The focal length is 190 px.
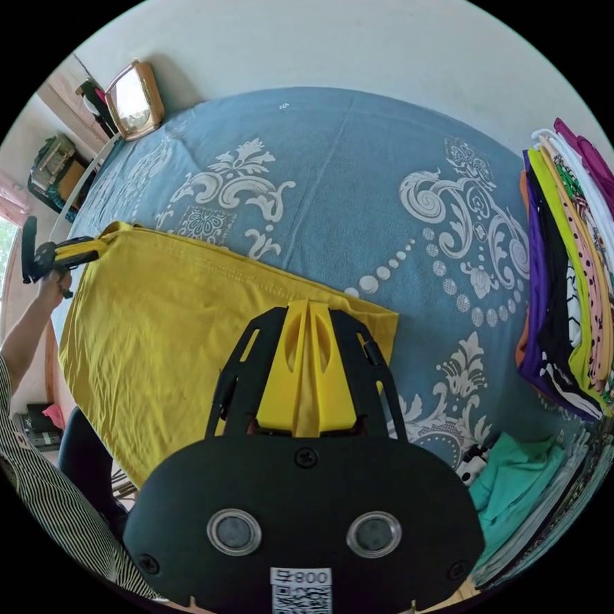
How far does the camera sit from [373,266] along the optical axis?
0.255 metres

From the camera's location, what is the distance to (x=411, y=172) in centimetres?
27.3

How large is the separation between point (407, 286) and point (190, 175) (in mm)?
536

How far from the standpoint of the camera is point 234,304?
26.4 cm

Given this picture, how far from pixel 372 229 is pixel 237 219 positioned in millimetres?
229

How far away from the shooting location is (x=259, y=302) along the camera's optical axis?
26.0 centimetres

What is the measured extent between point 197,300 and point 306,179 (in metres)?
0.273

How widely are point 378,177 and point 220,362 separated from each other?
387 millimetres

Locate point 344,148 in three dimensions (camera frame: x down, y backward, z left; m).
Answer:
(-0.313, -0.302, -0.073)

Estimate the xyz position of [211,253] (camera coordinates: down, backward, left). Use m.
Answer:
(-0.086, -0.280, 0.152)

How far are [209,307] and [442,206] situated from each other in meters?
0.410

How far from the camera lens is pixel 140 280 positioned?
1.011ft

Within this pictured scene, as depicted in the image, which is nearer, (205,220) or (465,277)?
(465,277)

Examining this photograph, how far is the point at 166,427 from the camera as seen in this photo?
0.772ft

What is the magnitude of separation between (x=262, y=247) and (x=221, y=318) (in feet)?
0.405

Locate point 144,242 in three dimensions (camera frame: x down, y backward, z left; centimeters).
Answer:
(-14.3, -32.5, 36.1)

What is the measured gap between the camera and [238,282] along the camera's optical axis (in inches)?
10.54

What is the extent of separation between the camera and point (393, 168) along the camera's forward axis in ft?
0.916

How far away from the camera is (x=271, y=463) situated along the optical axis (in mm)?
43

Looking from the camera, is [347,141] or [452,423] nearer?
[452,423]

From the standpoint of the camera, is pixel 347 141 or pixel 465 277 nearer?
pixel 465 277
